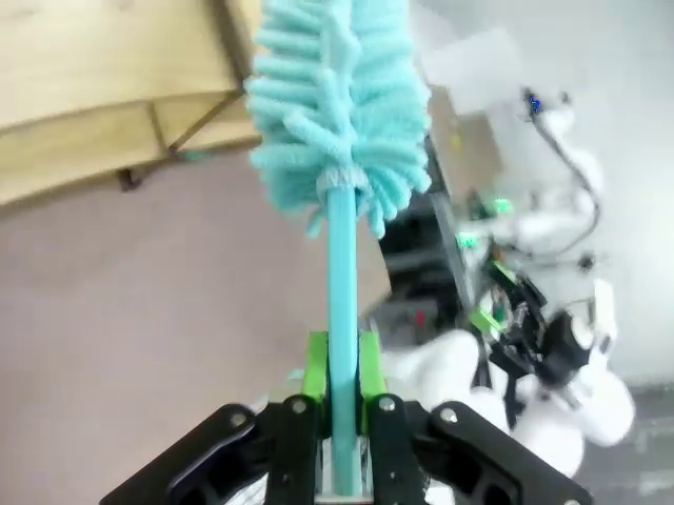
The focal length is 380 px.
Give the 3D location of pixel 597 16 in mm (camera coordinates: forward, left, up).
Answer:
(2043, -2026, 1892)

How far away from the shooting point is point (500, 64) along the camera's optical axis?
5.759ft

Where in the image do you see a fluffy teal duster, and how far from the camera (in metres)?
[337, 105], 0.120 metres

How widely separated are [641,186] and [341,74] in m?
3.38

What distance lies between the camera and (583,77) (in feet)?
7.75

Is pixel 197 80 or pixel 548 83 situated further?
pixel 548 83

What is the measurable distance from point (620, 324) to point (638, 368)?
55.1 cm

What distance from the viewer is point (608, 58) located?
2156mm

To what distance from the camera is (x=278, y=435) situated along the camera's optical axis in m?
0.09

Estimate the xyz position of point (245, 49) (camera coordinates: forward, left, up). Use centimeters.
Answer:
(32.2, 8.8, 20.0)

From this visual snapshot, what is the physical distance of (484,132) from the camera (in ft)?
7.83

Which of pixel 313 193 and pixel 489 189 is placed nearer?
pixel 313 193

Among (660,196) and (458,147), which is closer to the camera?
(458,147)

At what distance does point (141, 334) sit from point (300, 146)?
1.769 ft

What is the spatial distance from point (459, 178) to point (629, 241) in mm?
1981

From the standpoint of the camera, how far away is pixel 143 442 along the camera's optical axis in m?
0.51

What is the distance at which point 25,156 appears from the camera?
31.1 centimetres

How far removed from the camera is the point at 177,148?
0.44 metres
